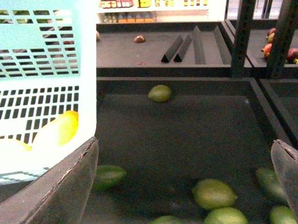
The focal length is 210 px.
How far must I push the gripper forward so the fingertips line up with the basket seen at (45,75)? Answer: 0.326 meters or so.
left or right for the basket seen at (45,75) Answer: I'm going with left.
